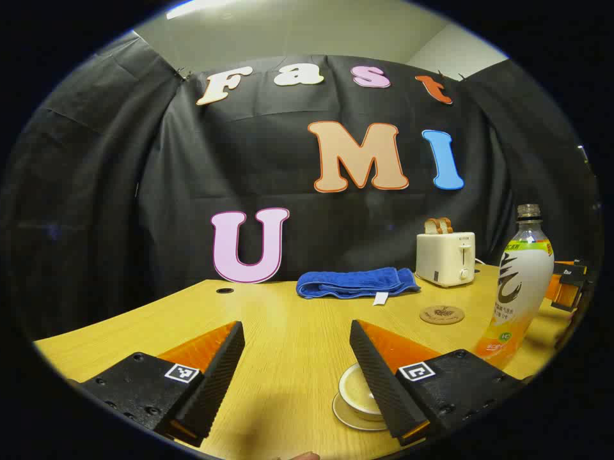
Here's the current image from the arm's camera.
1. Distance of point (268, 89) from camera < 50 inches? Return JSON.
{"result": true}
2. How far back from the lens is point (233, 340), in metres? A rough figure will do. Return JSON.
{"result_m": 0.11}
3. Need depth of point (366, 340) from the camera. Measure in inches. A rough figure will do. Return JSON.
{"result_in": 4}
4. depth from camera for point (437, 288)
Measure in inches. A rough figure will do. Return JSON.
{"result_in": 18}
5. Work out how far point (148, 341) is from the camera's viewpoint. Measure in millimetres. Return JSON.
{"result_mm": 188}
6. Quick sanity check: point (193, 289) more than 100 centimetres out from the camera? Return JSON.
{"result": false}
